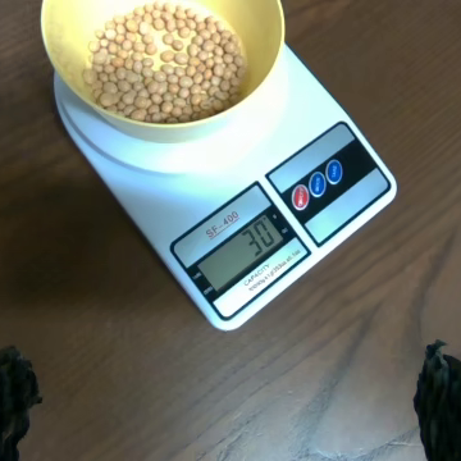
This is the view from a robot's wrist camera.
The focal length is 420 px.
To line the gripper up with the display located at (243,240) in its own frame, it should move 0.8 centimeters right and 4.0 centimeters down.
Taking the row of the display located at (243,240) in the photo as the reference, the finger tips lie below it.
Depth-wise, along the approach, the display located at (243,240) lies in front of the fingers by 14.7 centimeters.
